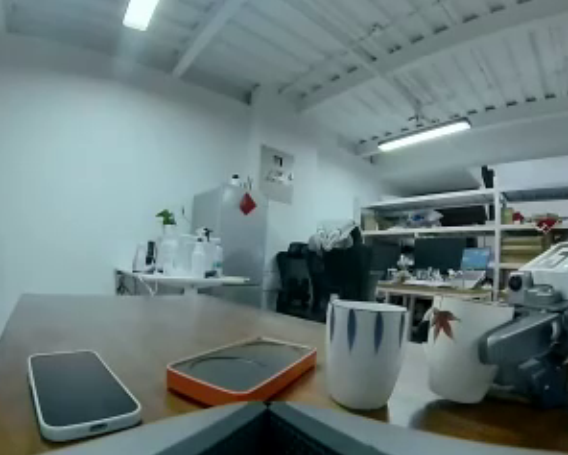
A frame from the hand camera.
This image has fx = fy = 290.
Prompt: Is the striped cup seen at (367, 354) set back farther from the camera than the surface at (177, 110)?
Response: No.

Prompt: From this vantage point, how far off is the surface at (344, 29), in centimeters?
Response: About 239.1 centimeters.

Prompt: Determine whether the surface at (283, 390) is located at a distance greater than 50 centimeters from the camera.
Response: No.

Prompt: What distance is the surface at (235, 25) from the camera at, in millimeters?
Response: That's 2410 millimeters.

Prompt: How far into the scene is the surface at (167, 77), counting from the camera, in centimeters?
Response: The depth is 276.1 centimeters.

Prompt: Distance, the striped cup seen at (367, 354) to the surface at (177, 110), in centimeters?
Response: Close to 310.9 centimeters.

